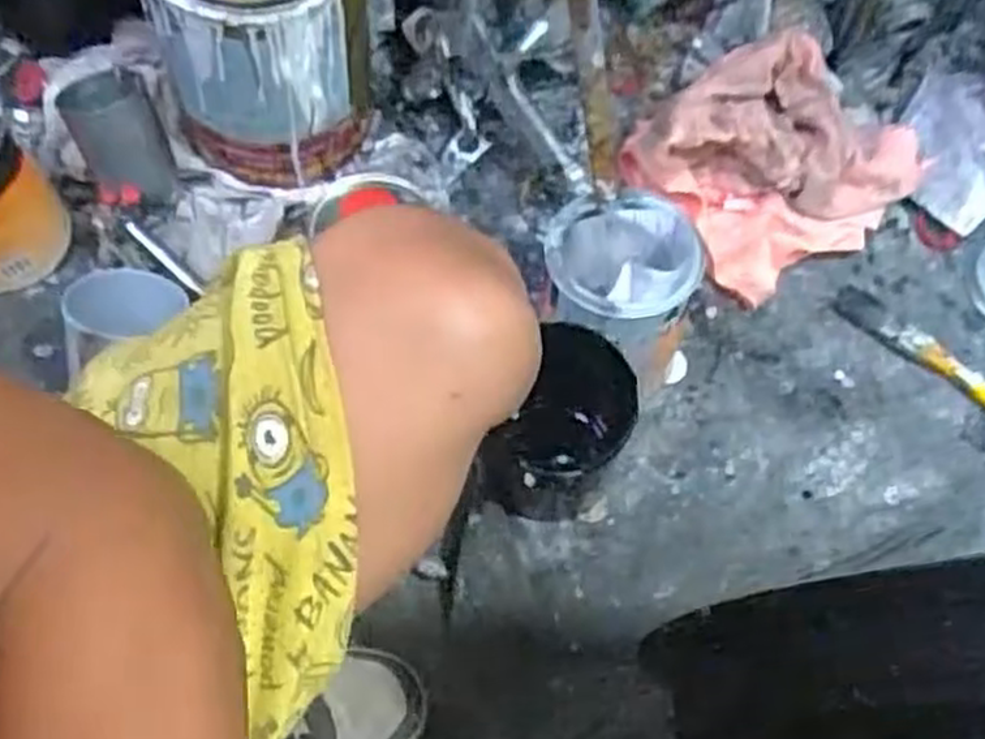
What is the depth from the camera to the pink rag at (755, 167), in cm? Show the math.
Edge pixels: (722, 290), (907, 126)
Real size across the line of sight ≈ 20.0 cm
Size in the image = √((907 − 722)² + (290 − 126)²) = 247 px
Focal length ≈ 960 px
Distance = focal length × real size ÷ size in the image = 960 × 20.0 ÷ 247 = 77.7 cm
